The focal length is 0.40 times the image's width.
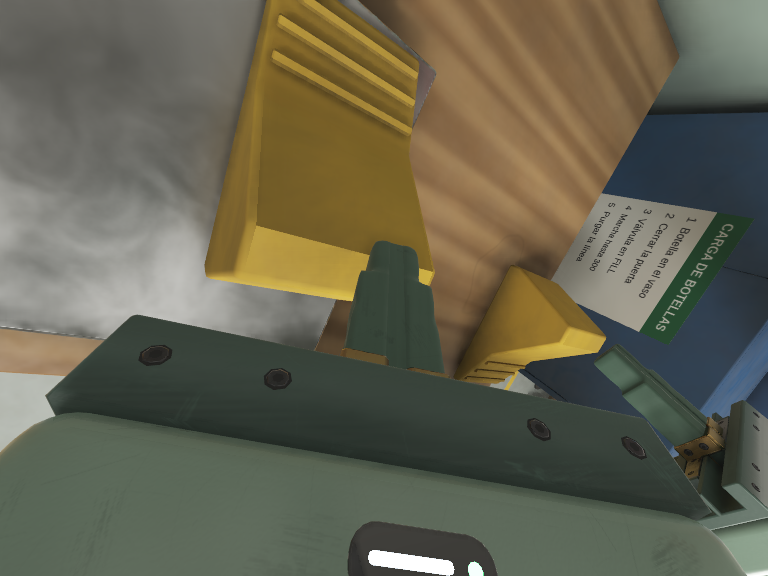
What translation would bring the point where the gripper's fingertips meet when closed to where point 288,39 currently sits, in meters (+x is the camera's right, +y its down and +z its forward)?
(-0.059, -0.132, 0.038)

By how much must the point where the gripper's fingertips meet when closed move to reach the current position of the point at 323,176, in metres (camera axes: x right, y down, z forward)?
(-0.036, -0.048, 0.023)

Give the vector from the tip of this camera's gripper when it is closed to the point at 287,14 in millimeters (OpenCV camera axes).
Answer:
(-59, -146, 38)

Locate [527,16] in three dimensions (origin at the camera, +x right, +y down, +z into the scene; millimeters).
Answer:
(148, -281, 340)

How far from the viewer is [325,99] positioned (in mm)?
203

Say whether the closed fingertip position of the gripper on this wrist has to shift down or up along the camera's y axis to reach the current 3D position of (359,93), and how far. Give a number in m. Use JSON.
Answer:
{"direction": "up", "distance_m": 0.116}

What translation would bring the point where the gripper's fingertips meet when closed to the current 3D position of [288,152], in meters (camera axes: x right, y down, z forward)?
(-0.052, -0.057, 0.016)

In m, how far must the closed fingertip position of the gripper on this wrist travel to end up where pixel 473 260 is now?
0.316

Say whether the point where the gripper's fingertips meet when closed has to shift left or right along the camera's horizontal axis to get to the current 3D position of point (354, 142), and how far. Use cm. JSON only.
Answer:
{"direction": "left", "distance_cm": 2.2}

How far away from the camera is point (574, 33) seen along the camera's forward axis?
0.376 m

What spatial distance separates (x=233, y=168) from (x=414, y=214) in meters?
0.113

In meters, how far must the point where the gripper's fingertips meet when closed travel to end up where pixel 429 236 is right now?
0.251

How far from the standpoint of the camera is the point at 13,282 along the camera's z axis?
0.654 ft

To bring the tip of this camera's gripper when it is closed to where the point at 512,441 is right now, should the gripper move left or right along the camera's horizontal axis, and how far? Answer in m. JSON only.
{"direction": "right", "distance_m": 0.020}

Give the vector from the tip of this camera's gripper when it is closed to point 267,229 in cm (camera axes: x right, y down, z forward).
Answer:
(-5.3, -1.3, -1.2)

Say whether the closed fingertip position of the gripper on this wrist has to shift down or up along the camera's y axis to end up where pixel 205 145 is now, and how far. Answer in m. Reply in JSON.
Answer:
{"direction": "up", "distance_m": 0.082}

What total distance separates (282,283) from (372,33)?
190 mm

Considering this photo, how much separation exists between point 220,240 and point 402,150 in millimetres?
137

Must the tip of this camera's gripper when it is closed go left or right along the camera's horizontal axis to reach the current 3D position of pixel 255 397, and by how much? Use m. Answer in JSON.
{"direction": "left", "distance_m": 0.024}

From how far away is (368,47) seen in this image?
221 mm
